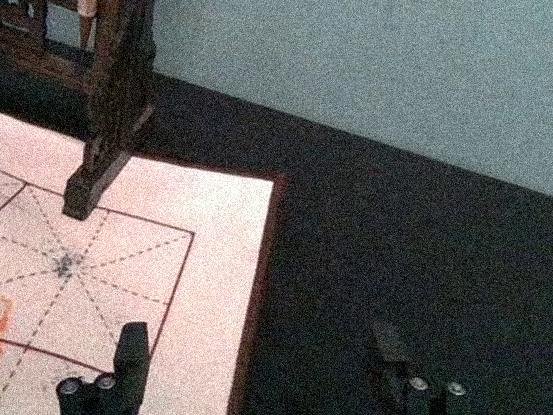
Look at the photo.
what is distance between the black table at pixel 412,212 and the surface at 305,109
The Euclidean distance from the black table at pixel 412,212 to the surface at 305,109 measures 11.9 centimetres.
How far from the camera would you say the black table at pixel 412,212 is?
Looking through the camera, the black table at pixel 412,212 is about 37.5 centimetres away.
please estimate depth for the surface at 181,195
The depth of the surface at 181,195 is 31.9 centimetres.
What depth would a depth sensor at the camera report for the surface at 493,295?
The estimated depth of the surface at 493,295 from the camera is 34.1 centimetres.
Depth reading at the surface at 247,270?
Measured from the camera, the surface at 247,270 is 29.2 centimetres away.
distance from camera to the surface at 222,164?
The distance from the camera to the surface at 222,164 is 35.1 centimetres.
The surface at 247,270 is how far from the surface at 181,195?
From the surface at 181,195 to the surface at 247,270 it is 6.5 centimetres.
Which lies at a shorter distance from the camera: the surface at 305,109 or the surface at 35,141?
Between the surface at 305,109 and the surface at 35,141, the lens is nearest to the surface at 35,141.
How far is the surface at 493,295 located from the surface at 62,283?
The vector from the surface at 493,295 to the surface at 62,283 has a length of 25.6 centimetres.
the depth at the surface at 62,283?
The surface at 62,283 appears at a camera distance of 25.0 centimetres.
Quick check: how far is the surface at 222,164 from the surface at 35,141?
The 3D distance between the surface at 222,164 and the surface at 35,141 comes to 12.0 centimetres.
